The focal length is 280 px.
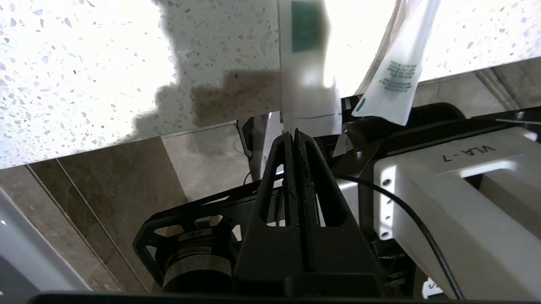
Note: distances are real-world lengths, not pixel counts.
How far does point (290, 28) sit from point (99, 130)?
0.461ft

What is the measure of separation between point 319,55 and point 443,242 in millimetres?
222

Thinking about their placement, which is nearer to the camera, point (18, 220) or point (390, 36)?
point (390, 36)

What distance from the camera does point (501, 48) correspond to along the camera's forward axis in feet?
0.627

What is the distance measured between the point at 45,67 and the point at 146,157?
801 millimetres

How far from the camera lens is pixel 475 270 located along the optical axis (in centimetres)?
23.3

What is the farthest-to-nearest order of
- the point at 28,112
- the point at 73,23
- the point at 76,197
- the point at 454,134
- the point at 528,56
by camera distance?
1. the point at 76,197
2. the point at 454,134
3. the point at 528,56
4. the point at 28,112
5. the point at 73,23

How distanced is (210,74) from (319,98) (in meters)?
0.072

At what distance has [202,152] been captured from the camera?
44.64 inches

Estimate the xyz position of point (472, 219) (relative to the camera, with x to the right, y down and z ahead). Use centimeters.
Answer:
(17.7, 5.7, 24.3)

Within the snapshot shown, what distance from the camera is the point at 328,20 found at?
167 mm

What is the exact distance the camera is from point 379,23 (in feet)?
0.564

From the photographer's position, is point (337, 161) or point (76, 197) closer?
point (337, 161)

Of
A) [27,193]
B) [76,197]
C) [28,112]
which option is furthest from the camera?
[76,197]

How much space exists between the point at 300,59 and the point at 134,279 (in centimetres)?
74.8

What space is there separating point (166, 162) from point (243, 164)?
0.312 metres

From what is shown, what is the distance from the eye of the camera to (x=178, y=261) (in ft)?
1.002

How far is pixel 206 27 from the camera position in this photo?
16.0cm

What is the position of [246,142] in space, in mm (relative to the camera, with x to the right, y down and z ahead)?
(-89, -43, 938)

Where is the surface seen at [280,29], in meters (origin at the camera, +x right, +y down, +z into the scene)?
(0.004, -0.076, 0.166)

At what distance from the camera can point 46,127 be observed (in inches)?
6.95

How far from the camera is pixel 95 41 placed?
15.6cm

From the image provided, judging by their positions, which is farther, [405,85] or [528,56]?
[528,56]
